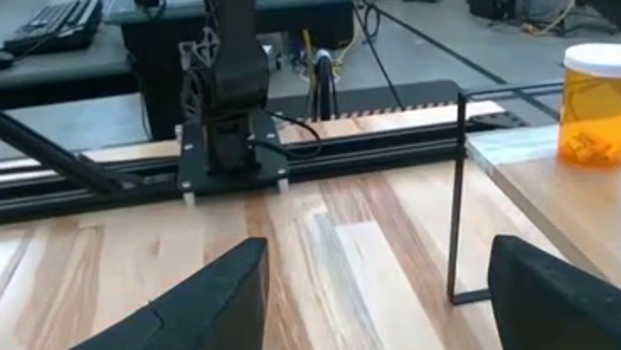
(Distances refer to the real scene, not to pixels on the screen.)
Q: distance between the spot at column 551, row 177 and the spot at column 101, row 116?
2.73 m
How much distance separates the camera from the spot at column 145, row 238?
0.56 m
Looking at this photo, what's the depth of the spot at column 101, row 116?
2.76 m
